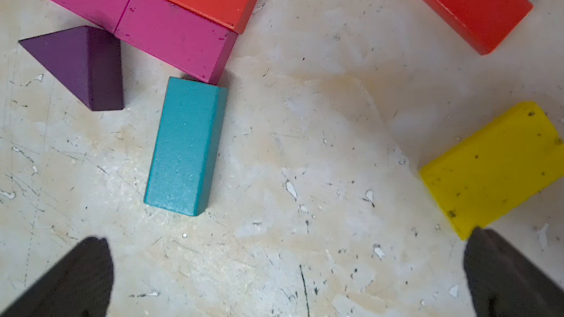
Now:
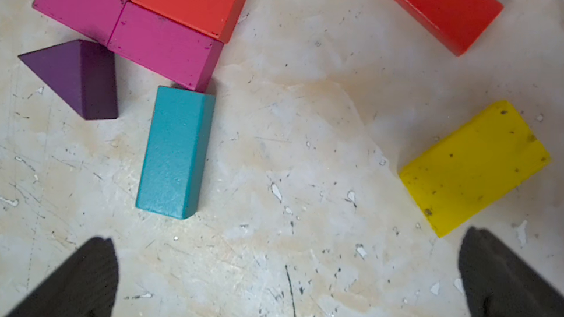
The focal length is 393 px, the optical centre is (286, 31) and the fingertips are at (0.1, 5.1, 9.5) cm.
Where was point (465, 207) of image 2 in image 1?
[490, 210]
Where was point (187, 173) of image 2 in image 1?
[199, 169]
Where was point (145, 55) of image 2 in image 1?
[155, 44]
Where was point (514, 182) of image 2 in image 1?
[540, 185]
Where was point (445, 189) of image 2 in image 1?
[469, 190]
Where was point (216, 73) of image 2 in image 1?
[229, 65]
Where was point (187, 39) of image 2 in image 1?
[200, 28]
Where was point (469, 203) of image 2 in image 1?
[493, 206]
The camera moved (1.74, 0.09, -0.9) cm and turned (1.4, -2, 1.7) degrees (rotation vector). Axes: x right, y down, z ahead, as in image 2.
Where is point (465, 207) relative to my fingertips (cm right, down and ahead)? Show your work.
Match in image 1: (490, 210)
Lens distortion: small
Corrected for the turn = (490, 210) rotated by (-1.4, 2, -1.7) degrees = (516, 219)
Parallax in x = 516 - 465 = 51 px
Pixels from centre = 516 - 286 = 230 px
Depth = (focal length × move right - pixels from centre × move ahead) / parallax = (393 × 1.74 - 230 × (-0.9)) / 51 = (683.82 - (-207)) / 51 = 890.82 / 51 = 17.5 cm
Right of the camera ≈ 8.0 cm
Down from the camera ≈ 7.3 cm
Offset = (right, down, depth) - fingertips = (8.0, 7.3, 17.5) - (0.1, 5.1, 9.5) = (7.9, 2.2, 8.0) cm
If I closed now, would that point be between the fingertips? no
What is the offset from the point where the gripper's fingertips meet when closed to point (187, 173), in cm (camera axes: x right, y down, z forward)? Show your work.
Match in image 1: (199, 169)
Lens distortion: small
Corrected for the turn = (199, 169) rotated by (-1.4, 2, -1.7) degrees = (217, 181)
Parallax in x = 217 - 187 = 30 px
Pixels from centre = 217 - 286 = -69 px
Depth = (focal length × move right - pixels from centre × move ahead) / parallax = (393 × 1.74 - (-69) × (-0.9)) / 30 = (683.82 - 62.1) / 30 = 621.72 / 30 = 20.7 cm
Right of the camera ≈ -5.2 cm
Down from the camera ≈ 7.0 cm
Offset = (right, down, depth) - fingertips = (-5.2, 7.0, 20.7) - (0.1, 5.1, 9.5) = (-5.3, 1.9, 11.2) cm
If I closed now, would that point be between the fingertips? no
